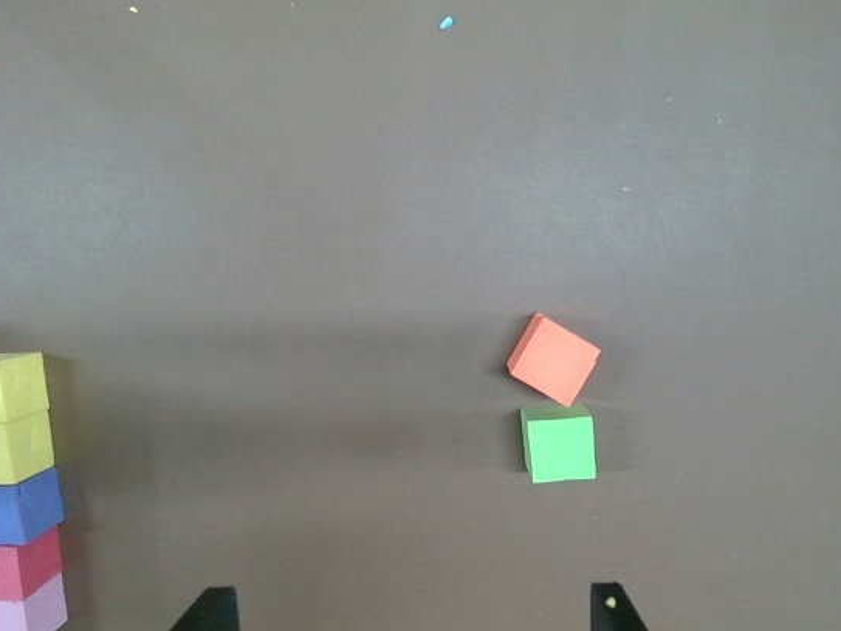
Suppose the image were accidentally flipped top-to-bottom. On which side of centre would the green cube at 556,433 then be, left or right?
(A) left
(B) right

B

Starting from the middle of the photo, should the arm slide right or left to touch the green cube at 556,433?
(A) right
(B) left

A

